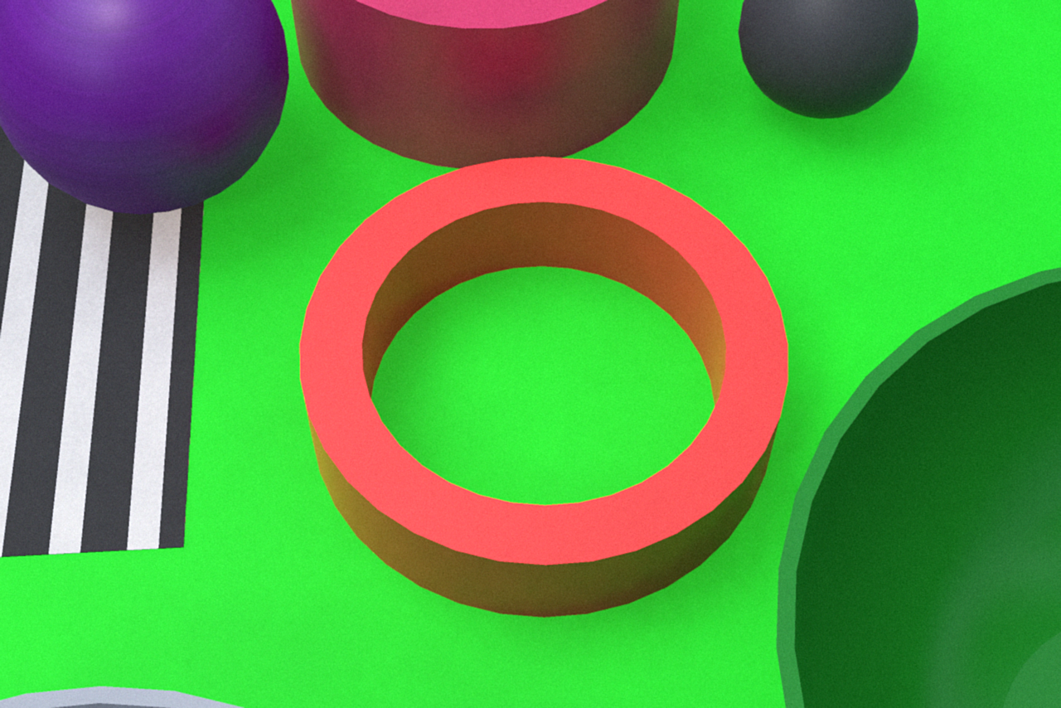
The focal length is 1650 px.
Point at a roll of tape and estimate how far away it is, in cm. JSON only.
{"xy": [554, 232], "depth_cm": 37.5}
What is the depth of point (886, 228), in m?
0.393
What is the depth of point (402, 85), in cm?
38.2
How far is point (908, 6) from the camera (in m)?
0.386
